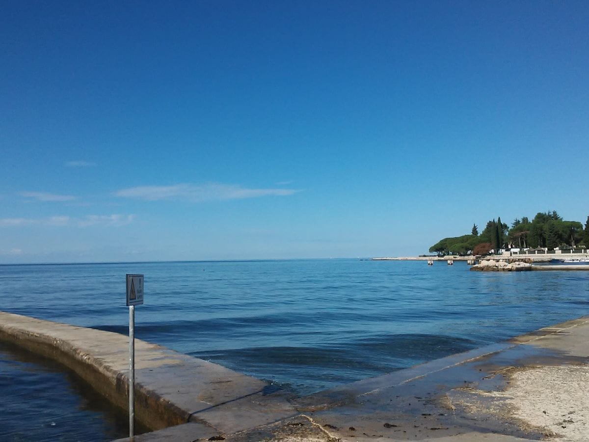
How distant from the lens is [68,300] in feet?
106

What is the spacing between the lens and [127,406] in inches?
301

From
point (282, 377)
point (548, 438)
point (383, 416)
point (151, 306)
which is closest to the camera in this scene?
point (548, 438)

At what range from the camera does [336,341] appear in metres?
15.0

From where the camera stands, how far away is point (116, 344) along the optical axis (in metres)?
11.0

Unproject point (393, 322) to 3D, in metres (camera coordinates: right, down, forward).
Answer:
(4.06, 4.18, 19.47)

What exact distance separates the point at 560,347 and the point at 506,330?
6.82 meters

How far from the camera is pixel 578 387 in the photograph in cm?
707

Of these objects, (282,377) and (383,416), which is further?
(282,377)

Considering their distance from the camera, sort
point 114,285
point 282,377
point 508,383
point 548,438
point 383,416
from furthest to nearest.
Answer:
point 114,285 > point 282,377 > point 508,383 > point 383,416 > point 548,438

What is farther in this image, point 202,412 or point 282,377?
point 282,377

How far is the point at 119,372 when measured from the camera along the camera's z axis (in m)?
8.16

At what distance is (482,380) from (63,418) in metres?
6.84

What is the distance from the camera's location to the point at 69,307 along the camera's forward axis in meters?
27.3

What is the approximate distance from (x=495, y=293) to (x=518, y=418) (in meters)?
33.5

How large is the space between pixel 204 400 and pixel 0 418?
3.87m

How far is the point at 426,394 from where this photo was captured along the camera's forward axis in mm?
6910

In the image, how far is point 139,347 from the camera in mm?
10625

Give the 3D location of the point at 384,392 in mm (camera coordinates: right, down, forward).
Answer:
(1334, 2548, 7059)

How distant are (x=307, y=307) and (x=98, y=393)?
18.3 meters

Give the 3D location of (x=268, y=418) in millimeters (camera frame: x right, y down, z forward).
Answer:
(-319, 2401, 5758)

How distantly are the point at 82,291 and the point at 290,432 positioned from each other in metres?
40.7

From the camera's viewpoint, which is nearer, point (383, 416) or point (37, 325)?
point (383, 416)
